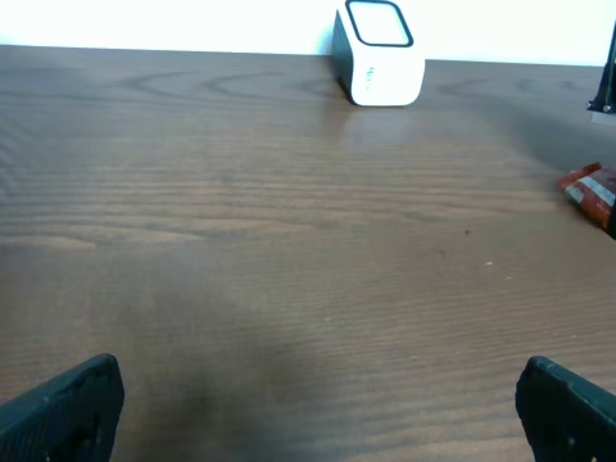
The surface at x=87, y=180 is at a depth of 13.4 inches.
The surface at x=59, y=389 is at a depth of 3.1 inches.
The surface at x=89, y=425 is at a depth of 3.5 inches.
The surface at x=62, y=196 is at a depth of 12.7 inches.
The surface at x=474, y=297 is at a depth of 11.8 inches.
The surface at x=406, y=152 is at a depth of 17.0 inches.
